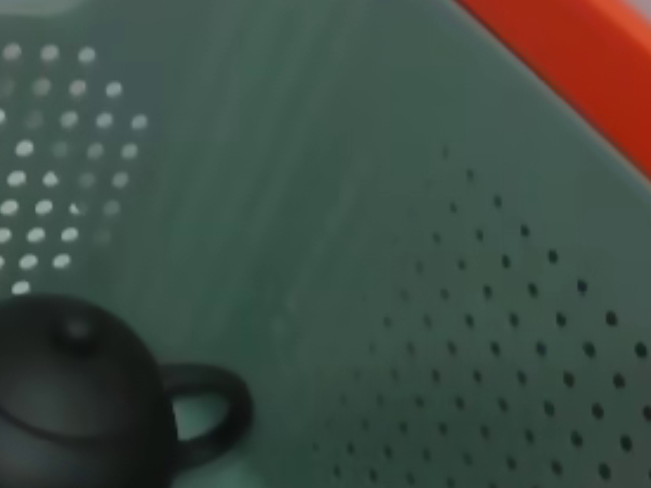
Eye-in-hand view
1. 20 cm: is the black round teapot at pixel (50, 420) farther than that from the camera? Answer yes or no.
Yes.
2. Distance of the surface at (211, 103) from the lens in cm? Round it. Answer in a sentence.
From the lens, the surface at (211, 103) is about 39 cm away.
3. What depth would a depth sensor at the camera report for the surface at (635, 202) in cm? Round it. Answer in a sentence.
From the viewpoint of this photo, the surface at (635, 202) is 31 cm away.
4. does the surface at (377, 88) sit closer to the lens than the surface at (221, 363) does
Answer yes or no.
Yes.
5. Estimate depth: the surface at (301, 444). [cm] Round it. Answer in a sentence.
The surface at (301, 444) is at a depth of 41 cm.
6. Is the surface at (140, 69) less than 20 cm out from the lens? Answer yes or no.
No.
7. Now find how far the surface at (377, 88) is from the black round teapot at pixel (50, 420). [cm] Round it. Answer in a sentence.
A string stretched from the black round teapot at pixel (50, 420) to the surface at (377, 88) would measure 12 cm.
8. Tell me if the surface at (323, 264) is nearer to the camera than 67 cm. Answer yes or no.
Yes.
